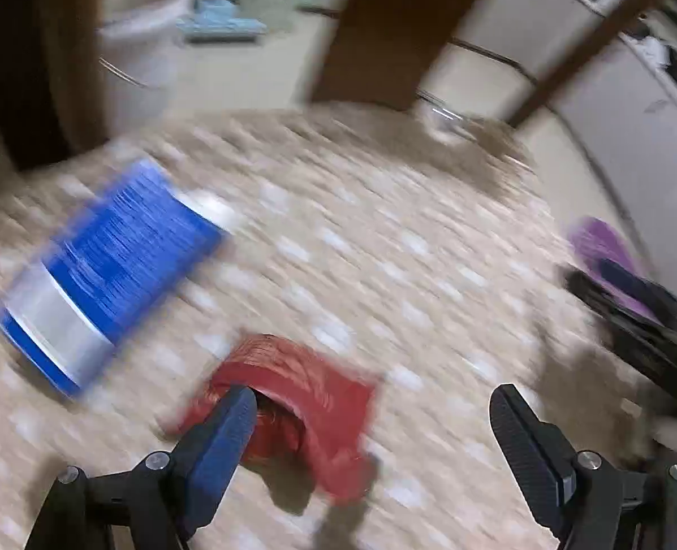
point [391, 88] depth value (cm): 21.4
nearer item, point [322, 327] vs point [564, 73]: point [322, 327]
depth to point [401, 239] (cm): 22.5
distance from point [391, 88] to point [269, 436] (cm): 22.2
